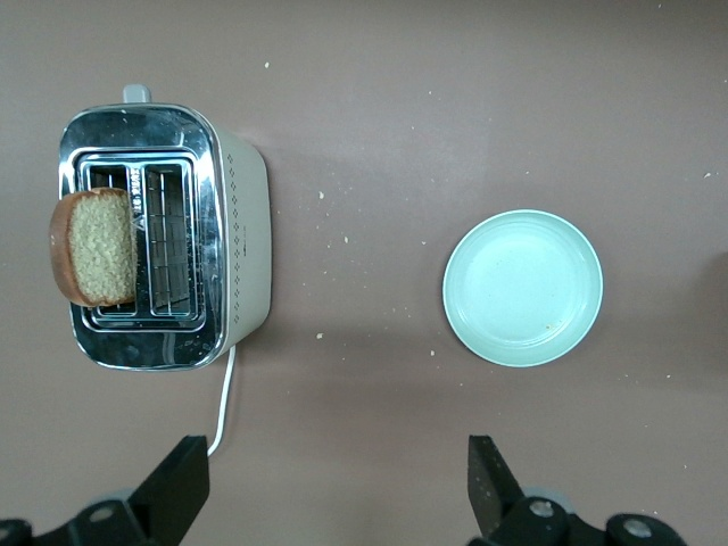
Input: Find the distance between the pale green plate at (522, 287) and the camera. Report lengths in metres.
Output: 0.564
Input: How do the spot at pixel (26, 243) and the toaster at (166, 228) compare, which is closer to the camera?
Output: toaster at (166, 228)
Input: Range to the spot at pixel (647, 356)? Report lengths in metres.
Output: 0.571
